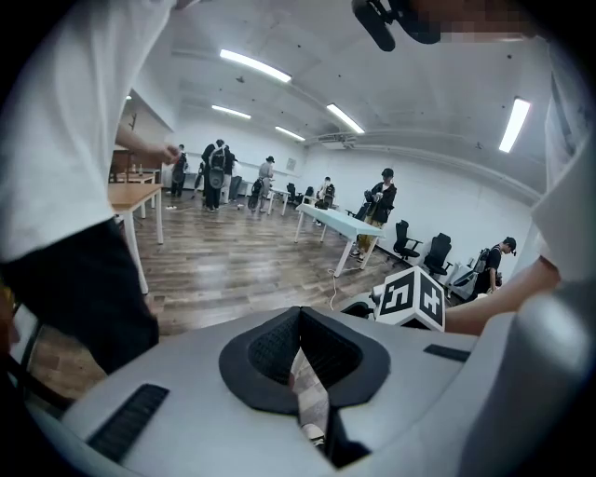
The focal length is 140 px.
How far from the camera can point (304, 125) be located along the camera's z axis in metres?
4.240

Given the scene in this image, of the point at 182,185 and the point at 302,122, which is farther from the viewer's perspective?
the point at 302,122

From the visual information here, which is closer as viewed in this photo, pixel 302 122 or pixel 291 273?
pixel 291 273

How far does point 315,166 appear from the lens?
5.659 m

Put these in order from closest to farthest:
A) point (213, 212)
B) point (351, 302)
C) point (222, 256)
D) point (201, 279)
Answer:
point (351, 302), point (201, 279), point (222, 256), point (213, 212)

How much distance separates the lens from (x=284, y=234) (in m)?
2.909

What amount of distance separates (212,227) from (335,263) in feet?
7.270

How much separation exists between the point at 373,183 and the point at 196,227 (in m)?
4.549

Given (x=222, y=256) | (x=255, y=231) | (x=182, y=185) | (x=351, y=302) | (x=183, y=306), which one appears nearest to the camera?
(x=351, y=302)

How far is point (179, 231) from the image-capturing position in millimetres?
1782

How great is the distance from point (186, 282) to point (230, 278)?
0.426 m

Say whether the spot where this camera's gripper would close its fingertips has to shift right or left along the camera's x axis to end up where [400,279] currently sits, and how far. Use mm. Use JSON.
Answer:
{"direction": "right", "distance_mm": 129}

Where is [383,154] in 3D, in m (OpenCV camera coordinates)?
(2.493, -2.494, 3.477)

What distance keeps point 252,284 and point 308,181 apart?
219.06 inches

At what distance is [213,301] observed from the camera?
39.75 inches

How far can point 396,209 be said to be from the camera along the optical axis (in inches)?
129.96

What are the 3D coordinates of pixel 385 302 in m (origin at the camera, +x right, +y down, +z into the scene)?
(0.113, 0.085, 0.160)

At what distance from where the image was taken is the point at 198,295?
3.283 ft

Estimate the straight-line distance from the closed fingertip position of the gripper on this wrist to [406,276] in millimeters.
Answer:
142

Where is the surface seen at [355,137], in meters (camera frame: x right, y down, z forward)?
(1.801, -3.244, 3.813)

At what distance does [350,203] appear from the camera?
4420 mm

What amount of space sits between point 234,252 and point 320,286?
1193 mm

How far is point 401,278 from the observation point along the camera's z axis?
0.163 meters

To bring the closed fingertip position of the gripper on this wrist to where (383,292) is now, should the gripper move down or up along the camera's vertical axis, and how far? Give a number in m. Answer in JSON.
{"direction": "down", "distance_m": 0.025}

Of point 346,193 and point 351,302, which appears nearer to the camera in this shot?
point 351,302

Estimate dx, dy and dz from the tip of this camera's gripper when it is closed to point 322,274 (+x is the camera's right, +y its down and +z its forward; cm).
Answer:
(31.2, 45.0, 177.6)

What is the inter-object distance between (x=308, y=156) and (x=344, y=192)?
2.859 meters
